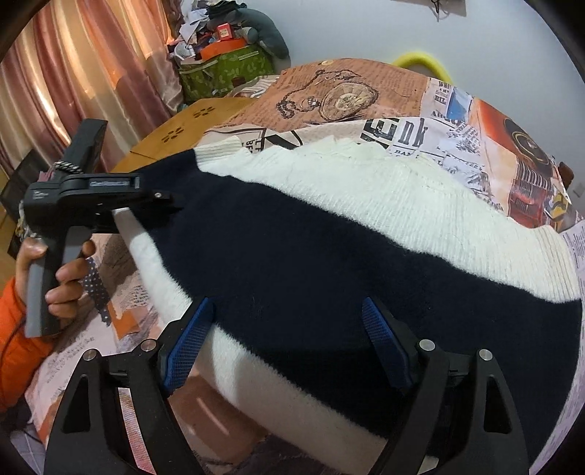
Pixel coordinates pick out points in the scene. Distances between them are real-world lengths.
The point at (348, 427) and the point at (269, 65) are 1783 mm apart.
In terms of distance to the camera, between the point at (255, 102) and the point at (348, 427) the larger belongs to the point at (255, 102).
The distance between the camera and the point at (238, 116) comes out to 479 mm.
Relative to the camera, the point at (274, 64) sits at a depth of 1271 mm.
